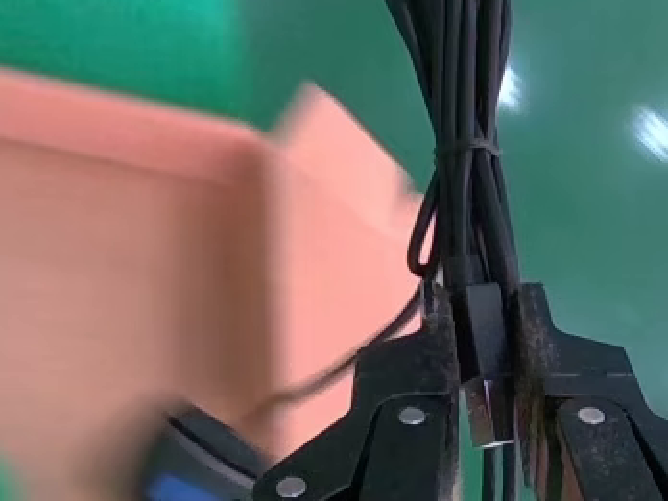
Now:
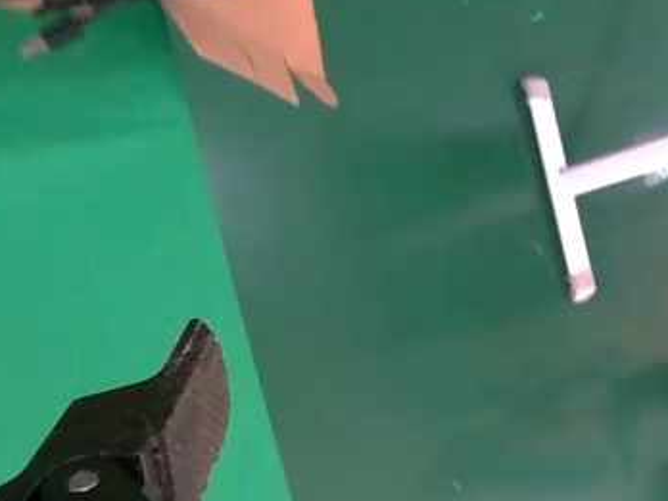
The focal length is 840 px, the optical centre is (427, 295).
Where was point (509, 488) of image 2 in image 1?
out of view
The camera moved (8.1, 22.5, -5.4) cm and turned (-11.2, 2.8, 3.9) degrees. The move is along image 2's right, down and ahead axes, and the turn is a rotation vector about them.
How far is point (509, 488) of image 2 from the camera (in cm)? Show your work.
In image 1: out of view, so can't triangulate
Depth ≈ 119.2 cm
